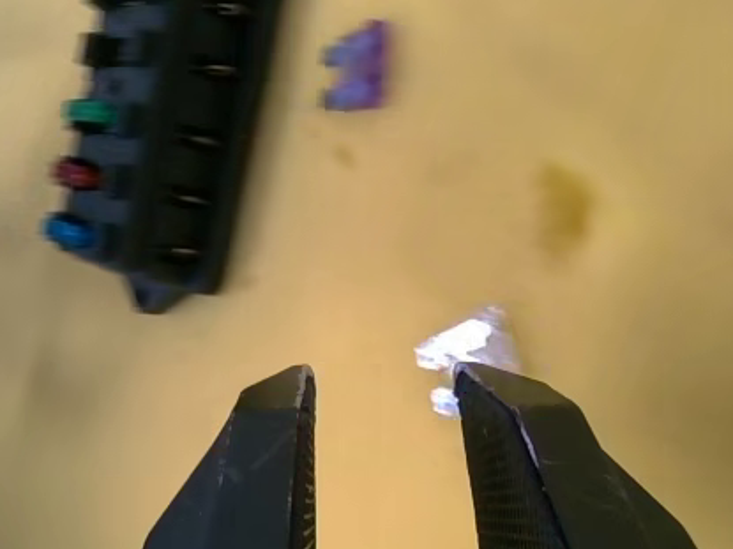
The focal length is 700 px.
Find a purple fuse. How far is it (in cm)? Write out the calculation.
Location: (357, 53)
Endpoints: (355, 32), (355, 110)
Span in the image = 110 − 32 = 78 px
True span ≈ 1.8 cm
Depth = focal length × true span ÷ span in the image = 700 × 1.8 ÷ 78 = 16.2 cm
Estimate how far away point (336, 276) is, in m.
0.159
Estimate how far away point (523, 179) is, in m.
0.130
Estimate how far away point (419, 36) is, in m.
0.147
